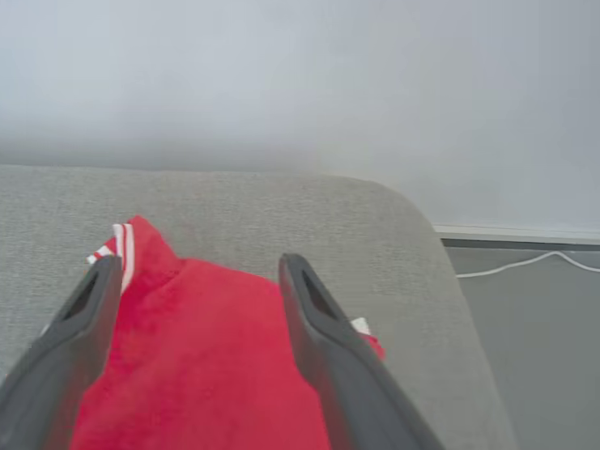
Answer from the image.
1. Which of point column 372, row 190 and point column 365, row 8 is the camera farther from?
point column 372, row 190
2. Where along the depth axis is point column 342, row 272, counting from the camera? Report lengths in cm.
35.8 cm
3. Length of the straight line joining point column 372, row 190 and point column 431, row 267? Report lengths in cm.
9.5 cm
4. How far are point column 342, row 272 and point column 74, row 30 from each other? Report lengths in cm.
30.7 cm
5. Give me the range from the camera to point column 74, row 30. Report lengths in cm.
29.9 cm
6. is the camera less than 20 cm away from point column 431, row 267
Write 1 for yes and 0 for no.
0
7. Can you tell how far point column 257, row 218 is from the camera? Report lengths in cm.
35.5 cm
